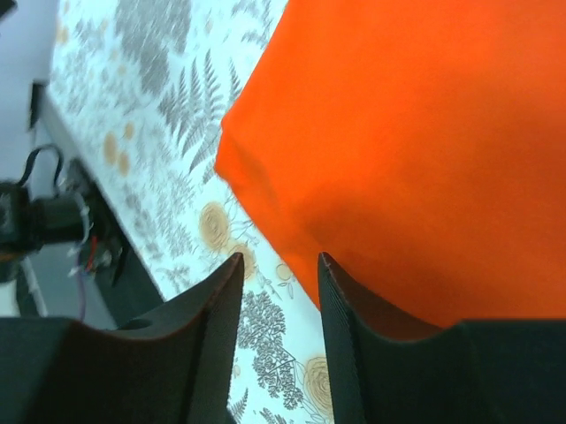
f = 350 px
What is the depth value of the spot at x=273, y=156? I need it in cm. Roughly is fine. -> 19 centimeters.
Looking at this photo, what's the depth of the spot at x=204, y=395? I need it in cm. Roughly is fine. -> 8 centimeters.
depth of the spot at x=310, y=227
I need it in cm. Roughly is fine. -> 18 centimeters.
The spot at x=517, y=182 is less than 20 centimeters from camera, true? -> Yep.
